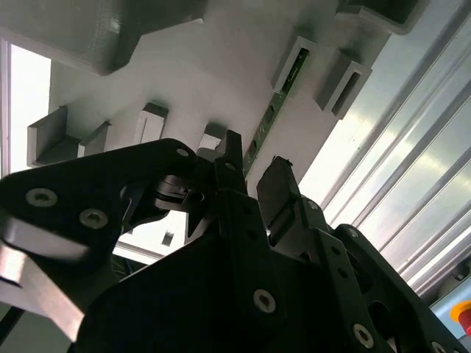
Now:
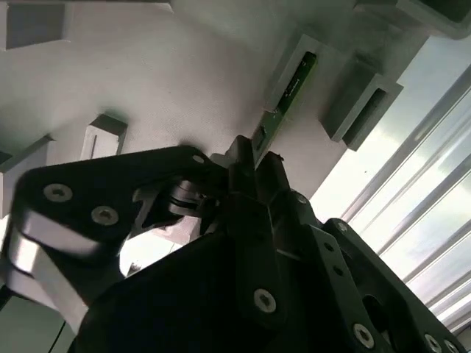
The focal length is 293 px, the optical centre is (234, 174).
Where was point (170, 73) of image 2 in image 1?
[201, 68]
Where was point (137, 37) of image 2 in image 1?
[178, 43]
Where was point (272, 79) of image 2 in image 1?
[277, 70]
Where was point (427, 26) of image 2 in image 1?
[381, 27]
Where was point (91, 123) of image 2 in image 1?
[143, 109]
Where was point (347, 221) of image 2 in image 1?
[342, 183]
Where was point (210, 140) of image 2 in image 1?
[231, 119]
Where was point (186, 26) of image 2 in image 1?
[214, 34]
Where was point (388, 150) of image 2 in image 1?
[370, 122]
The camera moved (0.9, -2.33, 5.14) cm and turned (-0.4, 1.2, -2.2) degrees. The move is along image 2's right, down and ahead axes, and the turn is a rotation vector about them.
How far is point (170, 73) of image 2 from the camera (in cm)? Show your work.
Match in image 1: (201, 68)
Lens distortion: small
With the camera's turn undone = (201, 68) rotated by (0.4, -1.2, 2.2) degrees = (199, 64)
Shift in x = 199 - 170 = 29 px
Pixels from centre = 199 - 234 = -35 px
Depth = (focal length * move right - pixels from centre * move ahead) / shift = (293 * 0.9 - (-35) * 5.14) / 29 = (263.7 - (-179.9)) / 29 = 443.6 / 29 = 15.3 cm
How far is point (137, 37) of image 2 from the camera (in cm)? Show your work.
Match in image 1: (178, 43)
Lens distortion: small
With the camera's turn undone = (178, 43) rotated by (0.4, -1.2, 2.2) degrees = (177, 38)
Shift in x = 177 - 137 = 40 px
Pixels from centre = 177 - 234 = -57 px
Depth = (focal length * move right - pixels from centre * move ahead) / shift = (293 * 0.9 - (-57) * 5.14) / 40 = (263.7 - (-292.98)) / 40 = 556.68 / 40 = 13.9 cm
